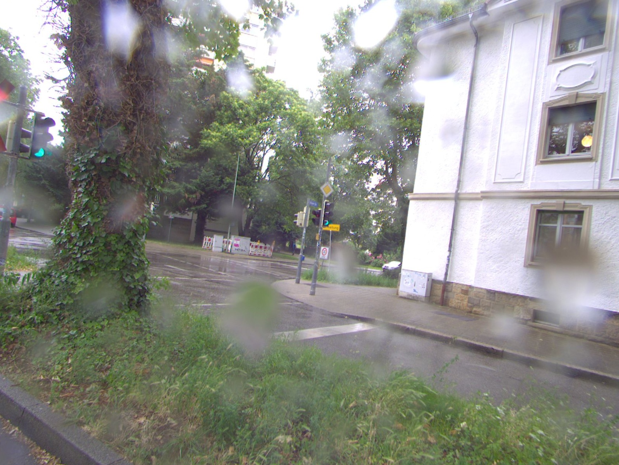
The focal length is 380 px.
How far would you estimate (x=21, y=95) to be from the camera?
6.92 metres

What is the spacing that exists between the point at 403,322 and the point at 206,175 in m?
26.1

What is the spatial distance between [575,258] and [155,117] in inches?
457

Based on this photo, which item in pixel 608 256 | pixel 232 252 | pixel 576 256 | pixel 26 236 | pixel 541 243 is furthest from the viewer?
pixel 232 252

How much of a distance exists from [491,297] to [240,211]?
99.9ft

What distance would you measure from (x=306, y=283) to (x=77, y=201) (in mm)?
32130

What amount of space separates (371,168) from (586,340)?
14028mm

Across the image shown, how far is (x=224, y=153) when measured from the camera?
109 feet

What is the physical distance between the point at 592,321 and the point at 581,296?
673 mm

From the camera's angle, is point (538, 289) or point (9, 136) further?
point (538, 289)

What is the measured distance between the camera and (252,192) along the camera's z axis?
122 ft

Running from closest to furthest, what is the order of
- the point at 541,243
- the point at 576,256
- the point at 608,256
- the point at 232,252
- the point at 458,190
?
1. the point at 608,256
2. the point at 576,256
3. the point at 541,243
4. the point at 458,190
5. the point at 232,252

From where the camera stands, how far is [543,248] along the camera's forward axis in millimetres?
11508

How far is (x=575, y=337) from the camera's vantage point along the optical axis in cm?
1004

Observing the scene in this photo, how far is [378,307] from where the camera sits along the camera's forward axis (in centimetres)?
1142

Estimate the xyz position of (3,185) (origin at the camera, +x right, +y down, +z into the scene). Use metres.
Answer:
(-5.37, -0.79, 6.84)

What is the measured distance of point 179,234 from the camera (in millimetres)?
48472

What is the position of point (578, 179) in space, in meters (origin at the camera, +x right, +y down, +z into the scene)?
(7.47, -1.40, 10.47)

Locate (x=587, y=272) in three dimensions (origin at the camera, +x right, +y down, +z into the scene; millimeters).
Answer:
(7527, 1048, 10133)

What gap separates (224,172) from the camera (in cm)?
3541

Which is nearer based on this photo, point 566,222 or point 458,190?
point 566,222

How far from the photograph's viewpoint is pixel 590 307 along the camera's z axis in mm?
9960
